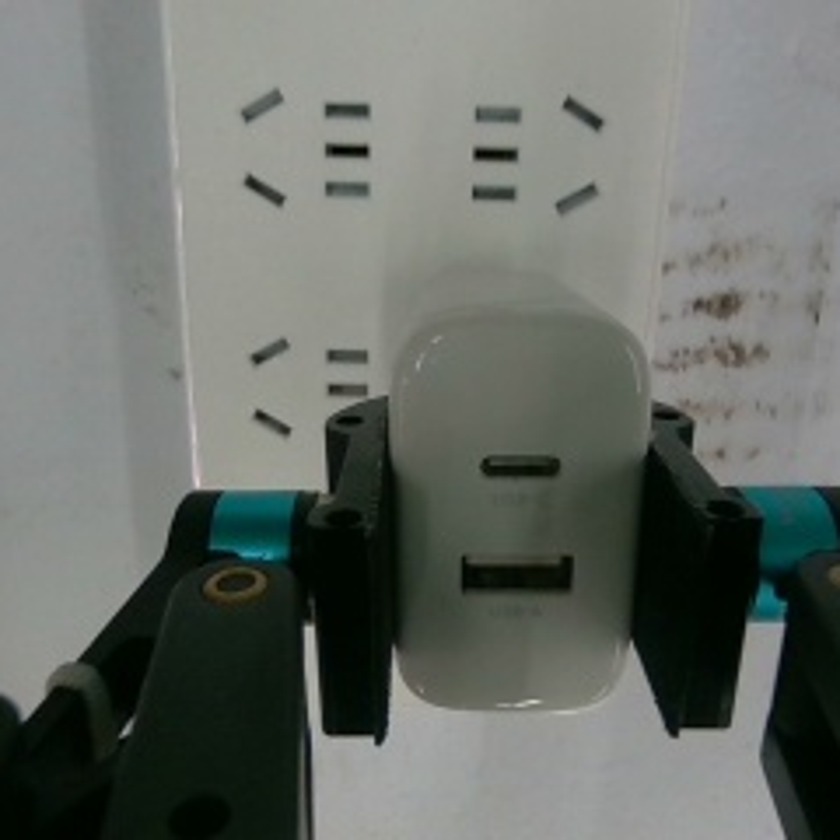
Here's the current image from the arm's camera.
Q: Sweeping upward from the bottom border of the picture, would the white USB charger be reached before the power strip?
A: Yes
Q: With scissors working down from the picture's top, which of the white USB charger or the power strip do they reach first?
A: The power strip
